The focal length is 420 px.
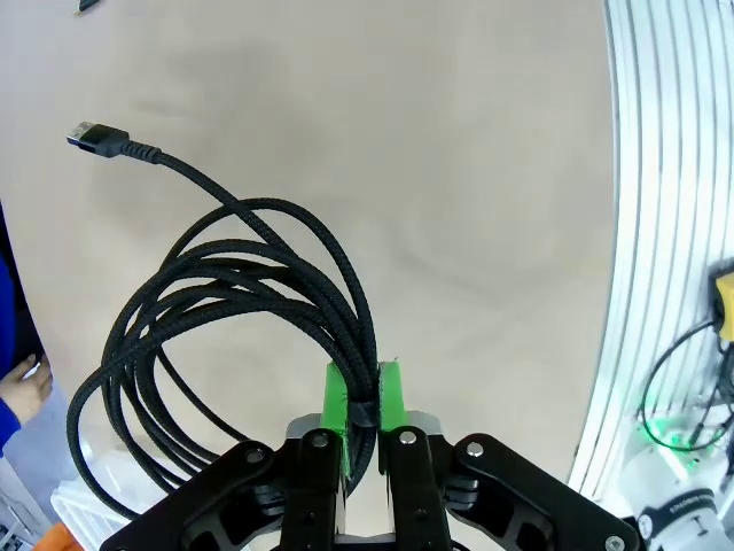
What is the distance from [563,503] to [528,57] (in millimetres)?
268

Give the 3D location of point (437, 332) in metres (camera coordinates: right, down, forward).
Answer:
(0.057, 0.039, 0.322)

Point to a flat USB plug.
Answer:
(98,138)

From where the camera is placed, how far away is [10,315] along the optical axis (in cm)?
48.7

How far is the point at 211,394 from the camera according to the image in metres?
0.375

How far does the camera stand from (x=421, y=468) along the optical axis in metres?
0.091

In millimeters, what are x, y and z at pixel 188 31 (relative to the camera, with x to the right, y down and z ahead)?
(-134, -191, 256)

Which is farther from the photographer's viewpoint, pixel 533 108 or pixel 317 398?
pixel 317 398

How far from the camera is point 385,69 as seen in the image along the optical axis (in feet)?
0.839

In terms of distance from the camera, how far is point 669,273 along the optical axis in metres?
0.418

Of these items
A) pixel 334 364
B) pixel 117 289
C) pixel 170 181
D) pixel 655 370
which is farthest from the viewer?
pixel 655 370

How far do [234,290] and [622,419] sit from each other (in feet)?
1.908

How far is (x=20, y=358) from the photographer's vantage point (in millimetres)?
520

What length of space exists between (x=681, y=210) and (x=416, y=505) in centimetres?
49.7

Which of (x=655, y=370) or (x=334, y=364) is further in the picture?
(x=655, y=370)

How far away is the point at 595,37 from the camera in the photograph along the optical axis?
22.6 centimetres

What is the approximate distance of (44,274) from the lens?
0.355m

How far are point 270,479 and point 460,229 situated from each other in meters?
0.234
